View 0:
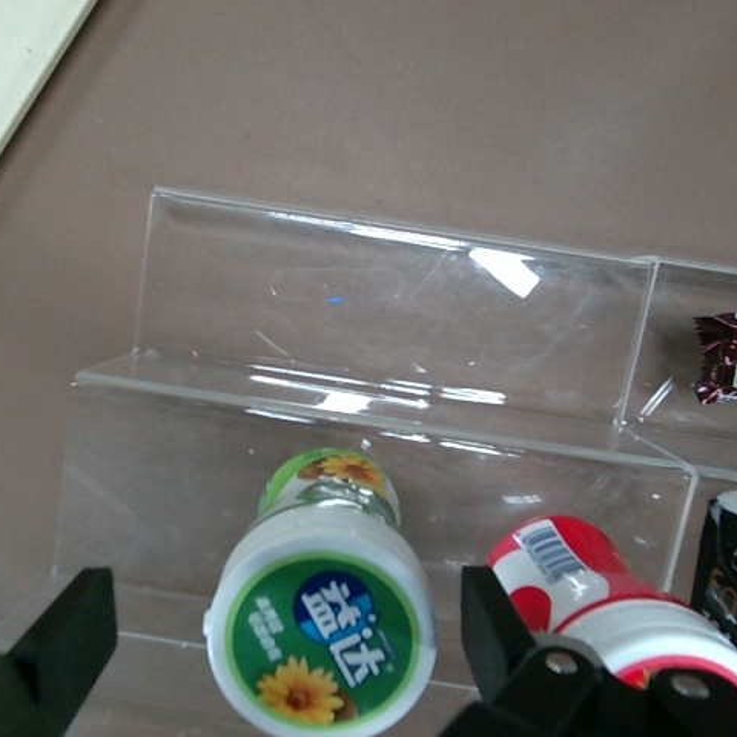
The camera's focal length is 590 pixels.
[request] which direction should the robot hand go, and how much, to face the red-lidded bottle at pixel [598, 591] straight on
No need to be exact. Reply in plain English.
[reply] Roughly 0.08 m right and 0.01 m down.
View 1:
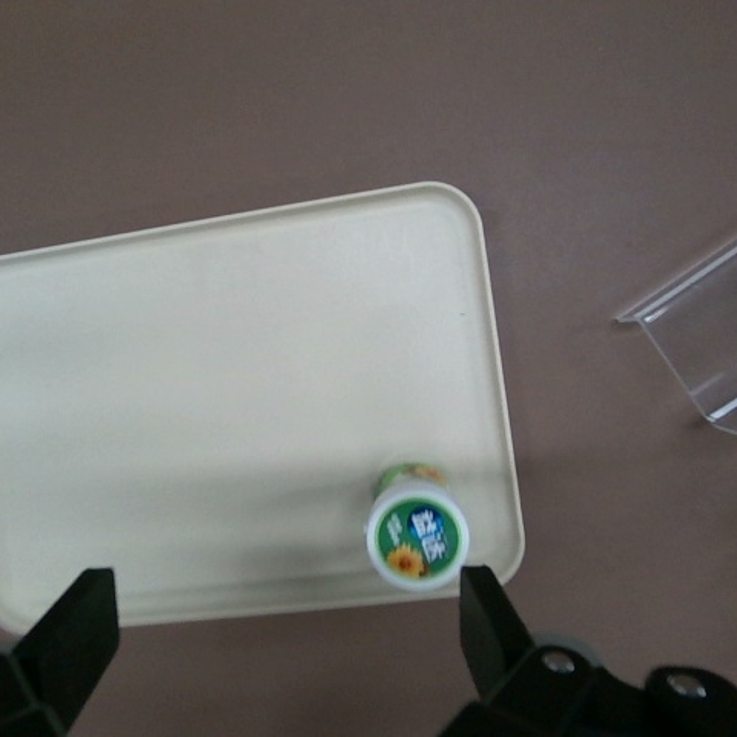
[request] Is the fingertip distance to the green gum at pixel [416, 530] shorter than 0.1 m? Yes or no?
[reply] no
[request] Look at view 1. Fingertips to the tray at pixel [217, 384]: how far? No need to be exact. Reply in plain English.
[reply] 0.25 m, roughly.
